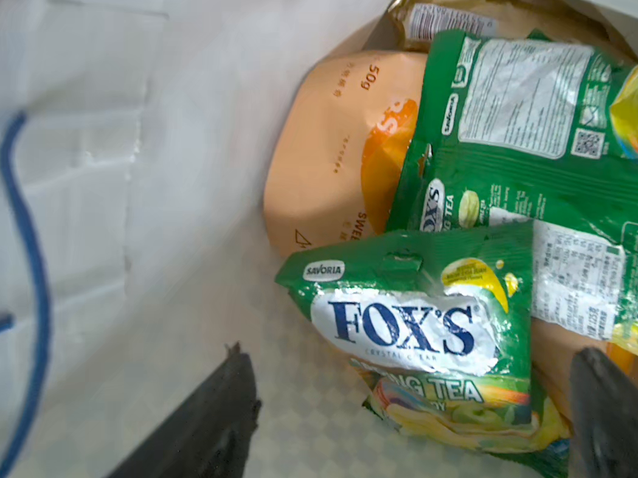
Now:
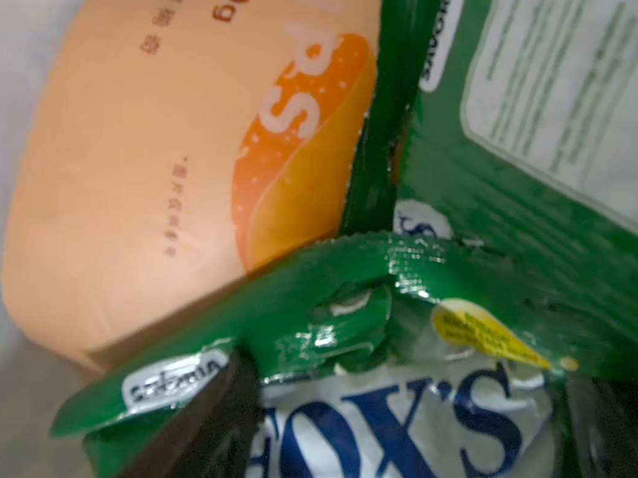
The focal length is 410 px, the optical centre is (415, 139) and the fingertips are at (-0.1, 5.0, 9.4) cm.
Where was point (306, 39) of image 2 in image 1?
[395, 99]
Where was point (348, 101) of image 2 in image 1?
[407, 122]
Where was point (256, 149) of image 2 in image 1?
[374, 135]
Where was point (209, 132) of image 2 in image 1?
[357, 128]
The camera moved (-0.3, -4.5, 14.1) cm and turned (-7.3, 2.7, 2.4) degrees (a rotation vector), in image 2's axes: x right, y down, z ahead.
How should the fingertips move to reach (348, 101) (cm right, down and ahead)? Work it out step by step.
Match in image 1: (407, 122)
Lens distortion: small
Corrected for the turn = (407, 122) rotated by (7.3, -2.7, -2.4) degrees = (386, 70)
Shift in x = 386 − 348 = 38 px
Pixels from centre = 386 − 415 = -29 px
Depth = (focal length × move right − pixels from centre × move ahead) ÷ shift = (410 × (-0.3) − (-29) × 14.1) ÷ 38 = (-123 − (-408.9)) ÷ 38 = 285.9 ÷ 38 = 7.5 cm
Right of the camera = (x − centre x) × depth ÷ focal length = (348 − 415) × 7.5 ÷ 410 = -1.2 cm
Down from the camera = (y − centre y) × depth ÷ focal length = (101 − 139) × 7.5 ÷ 410 = -0.7 cm
From the fingertips = (right, down, depth) − fingertips = (-1.2, -0.7, 7.5) − (-0.1, 5.0, 9.4) = (-1.1, -5.7, -1.9) cm
Would closing now pinch that exact spot? no
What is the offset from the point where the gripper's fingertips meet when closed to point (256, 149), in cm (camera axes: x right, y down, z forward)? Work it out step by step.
Match in image 1: (374, 135)
Lens distortion: small
Corrected for the turn = (374, 135) rotated by (7.3, -2.7, -2.4) degrees = (353, 84)
Shift in x = 353 − 256 = 97 px
Pixels from centre = 353 − 415 = -62 px
Depth = (focal length × move right − pixels from centre × move ahead) ÷ shift = (410 × (-0.3) − (-62) × 14.1) ÷ 97 = (-123 − (-874.2)) ÷ 97 = 751.2 ÷ 97 = 7.7 cm
Right of the camera = (x − centre x) × depth ÷ focal length = (256 − 415) × 7.7 ÷ 410 = -3.0 cm
Down from the camera = (y − centre y) × depth ÷ focal length = (149 − 139) × 7.7 ÷ 410 = 0.2 cm
From the fingertips = (right, down, depth) − fingertips = (-3.0, 0.2, 7.7) − (-0.1, 5.0, 9.4) = (-2.9, -4.8, -1.7) cm
Would closing now pinch that exact spot? no
